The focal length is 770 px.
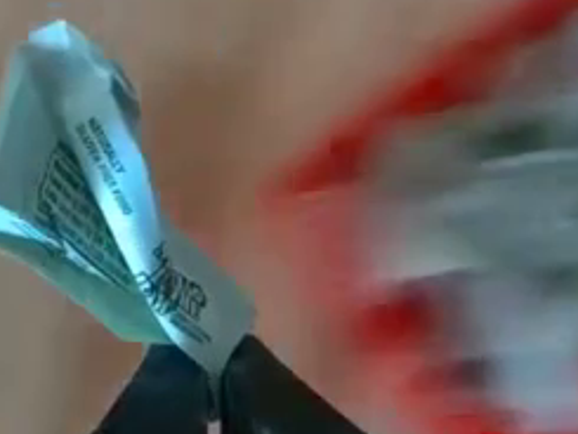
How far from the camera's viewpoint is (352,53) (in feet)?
0.764

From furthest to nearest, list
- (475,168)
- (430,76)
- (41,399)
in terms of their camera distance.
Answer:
(430,76)
(475,168)
(41,399)

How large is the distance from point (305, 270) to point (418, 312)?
0.037 meters

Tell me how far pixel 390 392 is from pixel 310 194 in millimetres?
64

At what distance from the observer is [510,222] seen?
22.5cm

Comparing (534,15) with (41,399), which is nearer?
(41,399)

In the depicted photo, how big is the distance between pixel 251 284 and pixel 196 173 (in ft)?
0.115

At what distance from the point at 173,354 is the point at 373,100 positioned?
152 millimetres

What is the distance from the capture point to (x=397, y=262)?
0.769 feet

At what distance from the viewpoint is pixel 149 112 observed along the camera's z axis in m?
0.208

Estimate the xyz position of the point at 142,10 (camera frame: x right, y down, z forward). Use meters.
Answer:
(-0.040, -0.057, 0.208)

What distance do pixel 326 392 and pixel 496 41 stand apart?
116 mm

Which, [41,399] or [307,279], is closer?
[41,399]

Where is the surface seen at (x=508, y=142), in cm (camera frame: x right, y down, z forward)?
(5.7, -2.0, 21.8)

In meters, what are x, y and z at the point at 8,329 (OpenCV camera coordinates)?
(-0.074, 0.030, 0.192)

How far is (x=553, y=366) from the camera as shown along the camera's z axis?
23.3 cm

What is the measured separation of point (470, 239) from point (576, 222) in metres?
0.029

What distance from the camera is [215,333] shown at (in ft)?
0.338

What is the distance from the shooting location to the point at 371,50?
0.235 m

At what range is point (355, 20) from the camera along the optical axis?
0.233 meters

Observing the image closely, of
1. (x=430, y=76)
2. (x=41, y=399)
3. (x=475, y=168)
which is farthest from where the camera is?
(x=430, y=76)

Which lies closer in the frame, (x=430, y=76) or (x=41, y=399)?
(x=41, y=399)

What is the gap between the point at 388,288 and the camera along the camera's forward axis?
0.770 ft
